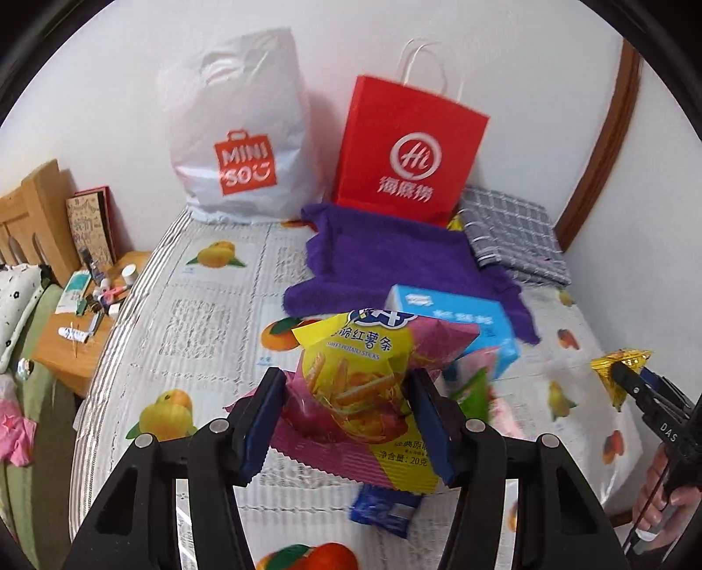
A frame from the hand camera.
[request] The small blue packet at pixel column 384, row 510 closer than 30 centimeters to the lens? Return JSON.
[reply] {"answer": true}
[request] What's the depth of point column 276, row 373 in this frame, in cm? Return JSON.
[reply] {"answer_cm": 10.4}
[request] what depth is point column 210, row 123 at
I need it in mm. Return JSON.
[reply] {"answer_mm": 278}
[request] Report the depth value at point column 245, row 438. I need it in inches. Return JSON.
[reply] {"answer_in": 2.6}
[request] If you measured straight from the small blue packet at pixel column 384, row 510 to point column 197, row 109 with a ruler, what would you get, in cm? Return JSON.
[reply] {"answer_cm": 49.7}
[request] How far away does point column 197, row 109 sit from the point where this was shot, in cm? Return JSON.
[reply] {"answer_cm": 25.5}
